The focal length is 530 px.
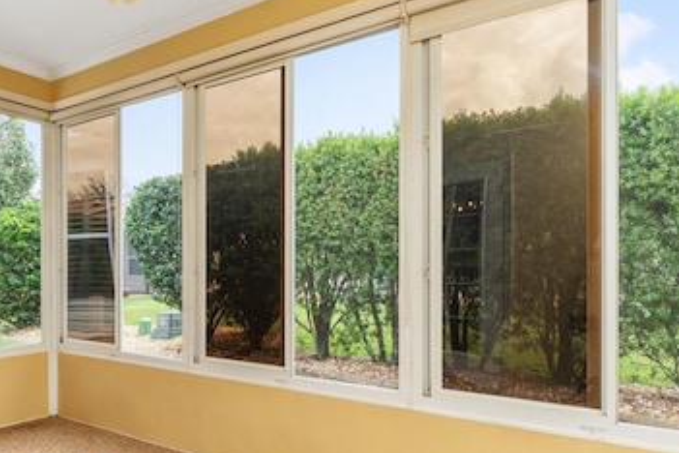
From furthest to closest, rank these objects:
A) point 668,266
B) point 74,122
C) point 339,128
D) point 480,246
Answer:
point 74,122, point 339,128, point 480,246, point 668,266

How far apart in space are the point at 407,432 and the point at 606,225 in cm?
133

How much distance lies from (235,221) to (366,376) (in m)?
1.30

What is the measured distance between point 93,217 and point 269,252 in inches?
73.6

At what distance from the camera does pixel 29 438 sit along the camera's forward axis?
3721mm

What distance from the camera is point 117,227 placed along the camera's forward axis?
4.11m

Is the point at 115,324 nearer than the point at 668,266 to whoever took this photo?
No

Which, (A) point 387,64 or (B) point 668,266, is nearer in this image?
(B) point 668,266

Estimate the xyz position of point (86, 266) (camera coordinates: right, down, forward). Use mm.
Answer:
(-2045, 336, 4288)

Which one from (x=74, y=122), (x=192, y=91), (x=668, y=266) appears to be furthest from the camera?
(x=74, y=122)

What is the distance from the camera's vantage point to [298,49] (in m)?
3.12

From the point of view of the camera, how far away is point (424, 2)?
105 inches

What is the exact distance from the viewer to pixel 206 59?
3545 mm

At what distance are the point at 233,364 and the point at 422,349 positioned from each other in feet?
4.36

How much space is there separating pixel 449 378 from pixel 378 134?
1.30m

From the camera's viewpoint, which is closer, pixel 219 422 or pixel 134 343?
pixel 219 422

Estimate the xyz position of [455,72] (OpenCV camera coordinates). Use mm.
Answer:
(555, -722, 2638)

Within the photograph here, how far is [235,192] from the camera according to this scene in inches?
135

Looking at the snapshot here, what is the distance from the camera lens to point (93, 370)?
13.4ft

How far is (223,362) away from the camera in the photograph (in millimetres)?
3363

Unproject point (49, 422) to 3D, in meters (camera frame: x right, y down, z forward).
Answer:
(-2.31, 1.57, 4.12)

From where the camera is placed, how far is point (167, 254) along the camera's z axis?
3.78 m

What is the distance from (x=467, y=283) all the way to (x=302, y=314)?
1.02 m
